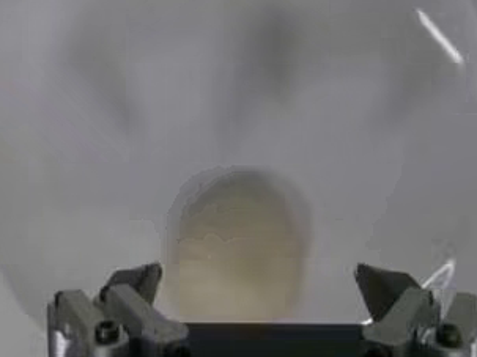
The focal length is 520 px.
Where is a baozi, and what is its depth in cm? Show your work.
Position in the image: (233, 242)
Edge pixels: (172, 248), (303, 248)
Apparent size = 303 - 172 = 131 px
Actual size ≈ 8.1 cm
Distance from the camera = focal length * actual size / apparent size = 520 * 8.1 / 131 = 32.2 cm
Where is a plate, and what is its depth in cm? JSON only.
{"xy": [230, 98], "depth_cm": 31.4}
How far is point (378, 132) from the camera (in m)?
0.328
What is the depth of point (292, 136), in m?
0.321
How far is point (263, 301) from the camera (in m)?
0.315
